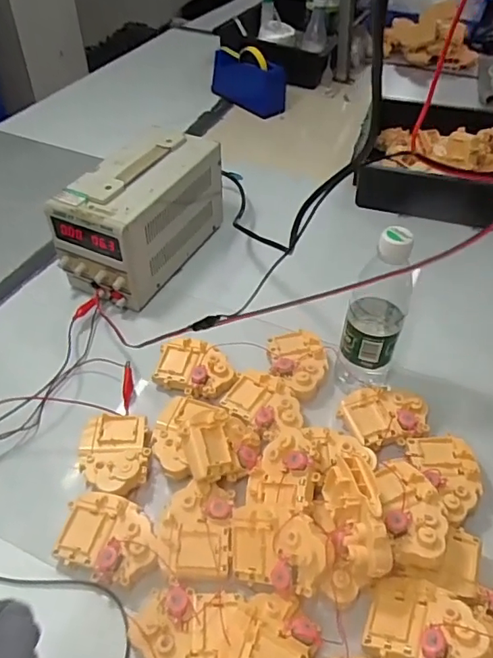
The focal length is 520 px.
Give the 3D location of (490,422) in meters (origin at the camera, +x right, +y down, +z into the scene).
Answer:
(0.298, 0.114, 0.634)

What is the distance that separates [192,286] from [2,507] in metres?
0.391

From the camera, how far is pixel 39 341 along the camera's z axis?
0.736 m

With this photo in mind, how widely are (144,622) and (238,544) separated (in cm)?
10.3

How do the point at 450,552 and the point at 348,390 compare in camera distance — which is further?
the point at 348,390

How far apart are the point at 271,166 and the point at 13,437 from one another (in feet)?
2.850

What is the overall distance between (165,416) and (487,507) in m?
0.360

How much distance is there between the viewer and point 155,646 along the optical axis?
42.4 cm

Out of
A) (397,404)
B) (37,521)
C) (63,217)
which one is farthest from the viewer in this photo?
(63,217)

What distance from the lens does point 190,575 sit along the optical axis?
474 millimetres

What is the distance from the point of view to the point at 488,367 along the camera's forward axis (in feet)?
2.384

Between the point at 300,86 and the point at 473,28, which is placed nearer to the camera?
the point at 300,86

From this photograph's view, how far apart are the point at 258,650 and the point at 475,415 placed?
0.390 m

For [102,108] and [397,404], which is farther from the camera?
[102,108]

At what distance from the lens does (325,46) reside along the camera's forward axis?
1.309 meters

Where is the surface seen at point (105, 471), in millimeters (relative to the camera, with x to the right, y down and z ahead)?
(-146, 148, 537)

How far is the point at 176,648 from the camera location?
427 mm

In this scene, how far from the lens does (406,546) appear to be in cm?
46.0

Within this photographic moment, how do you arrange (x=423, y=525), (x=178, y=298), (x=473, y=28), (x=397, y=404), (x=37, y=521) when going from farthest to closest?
1. (x=473, y=28)
2. (x=178, y=298)
3. (x=397, y=404)
4. (x=37, y=521)
5. (x=423, y=525)

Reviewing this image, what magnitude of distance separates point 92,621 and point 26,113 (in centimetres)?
117.2

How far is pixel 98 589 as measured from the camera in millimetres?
482

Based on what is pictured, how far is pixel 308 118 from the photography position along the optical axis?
1.229m

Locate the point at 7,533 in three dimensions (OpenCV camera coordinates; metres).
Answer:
(-0.240, 0.206, 0.522)
